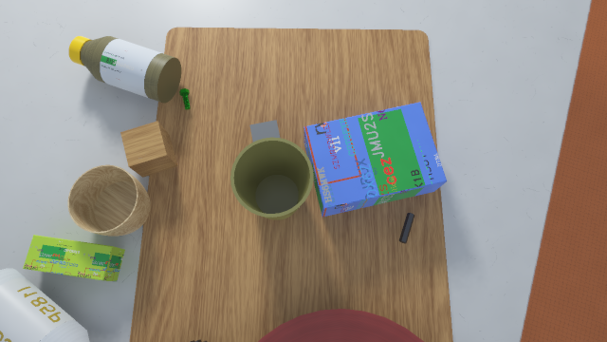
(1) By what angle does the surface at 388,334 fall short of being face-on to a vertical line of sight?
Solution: About 27°.
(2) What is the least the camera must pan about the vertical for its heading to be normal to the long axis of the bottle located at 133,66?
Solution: About 20°.
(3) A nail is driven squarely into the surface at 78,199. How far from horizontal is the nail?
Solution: About 2°.
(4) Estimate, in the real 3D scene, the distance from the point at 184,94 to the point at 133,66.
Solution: About 60 mm.
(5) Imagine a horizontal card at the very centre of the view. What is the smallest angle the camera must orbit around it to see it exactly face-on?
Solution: About 16°.
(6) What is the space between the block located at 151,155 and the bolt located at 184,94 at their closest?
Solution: About 33 mm.
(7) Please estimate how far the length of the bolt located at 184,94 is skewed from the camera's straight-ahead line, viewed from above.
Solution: About 15°.
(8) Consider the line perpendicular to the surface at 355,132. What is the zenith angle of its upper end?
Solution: About 0°.
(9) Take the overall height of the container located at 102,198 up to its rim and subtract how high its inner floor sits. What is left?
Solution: About 43 mm.
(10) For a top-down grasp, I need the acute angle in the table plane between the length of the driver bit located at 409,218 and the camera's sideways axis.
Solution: About 70°.
